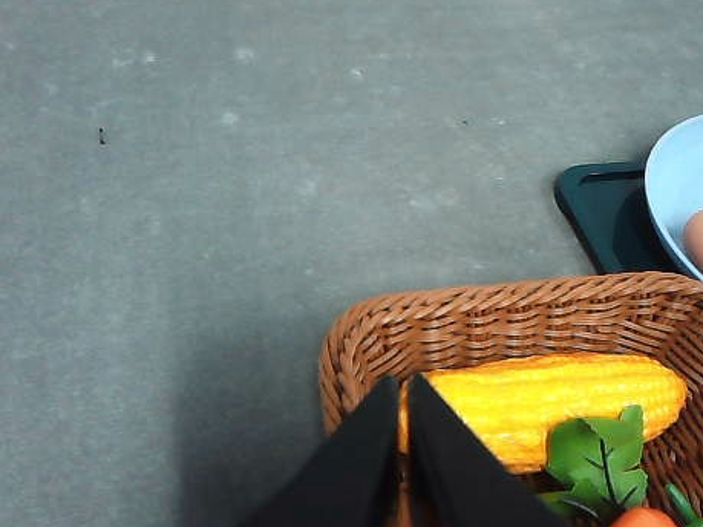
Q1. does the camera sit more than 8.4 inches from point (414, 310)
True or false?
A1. true

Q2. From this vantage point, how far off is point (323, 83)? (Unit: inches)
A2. 19.9 inches

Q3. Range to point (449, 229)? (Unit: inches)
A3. 16.7 inches

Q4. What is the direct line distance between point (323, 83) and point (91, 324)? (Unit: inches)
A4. 9.5 inches

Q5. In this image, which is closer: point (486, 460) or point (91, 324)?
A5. point (486, 460)

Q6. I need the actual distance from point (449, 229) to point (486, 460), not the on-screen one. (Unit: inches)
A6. 13.2 inches

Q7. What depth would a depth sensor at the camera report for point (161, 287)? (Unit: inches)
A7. 15.0 inches

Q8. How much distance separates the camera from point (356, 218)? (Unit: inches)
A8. 16.7 inches

